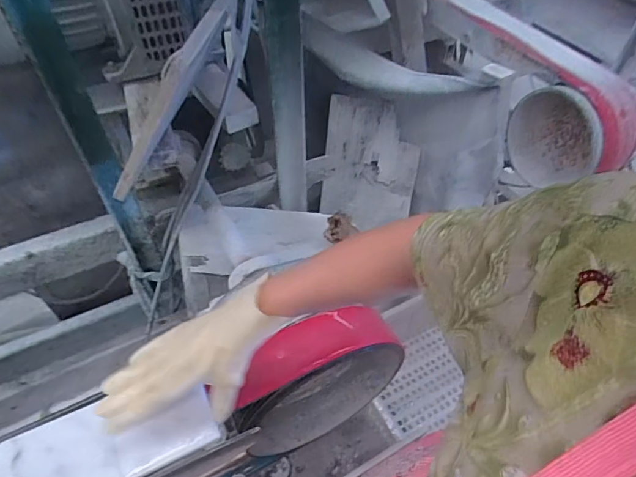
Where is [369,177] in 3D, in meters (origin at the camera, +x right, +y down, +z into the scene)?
(0.176, -0.196, 1.454)

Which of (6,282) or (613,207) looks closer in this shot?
(613,207)

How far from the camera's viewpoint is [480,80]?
1.11 m

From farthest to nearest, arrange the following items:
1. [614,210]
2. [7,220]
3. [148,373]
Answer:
1. [7,220]
2. [148,373]
3. [614,210]

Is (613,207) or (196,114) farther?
(196,114)

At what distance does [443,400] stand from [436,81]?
833 millimetres

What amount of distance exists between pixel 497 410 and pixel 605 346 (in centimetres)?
6.3

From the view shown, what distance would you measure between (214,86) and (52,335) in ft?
2.66

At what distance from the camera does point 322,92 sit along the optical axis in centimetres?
132.0

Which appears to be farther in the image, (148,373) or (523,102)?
(523,102)

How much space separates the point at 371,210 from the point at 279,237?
1.872ft

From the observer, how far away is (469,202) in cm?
129.5

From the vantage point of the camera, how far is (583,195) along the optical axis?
0.21 metres

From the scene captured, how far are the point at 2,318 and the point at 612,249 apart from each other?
5.727ft

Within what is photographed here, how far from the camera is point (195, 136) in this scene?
40.49 inches

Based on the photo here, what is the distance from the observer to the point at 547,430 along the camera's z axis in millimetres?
172

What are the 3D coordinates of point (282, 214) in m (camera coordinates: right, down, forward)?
(-0.080, -0.054, 1.059)

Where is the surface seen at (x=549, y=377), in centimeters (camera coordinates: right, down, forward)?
(10.8, 6.4, 18.9)

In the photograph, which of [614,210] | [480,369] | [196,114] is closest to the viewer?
[614,210]

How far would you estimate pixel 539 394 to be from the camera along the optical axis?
0.623 feet

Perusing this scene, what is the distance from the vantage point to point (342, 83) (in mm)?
1304

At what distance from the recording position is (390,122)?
138.2cm

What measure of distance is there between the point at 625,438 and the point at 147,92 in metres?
0.93
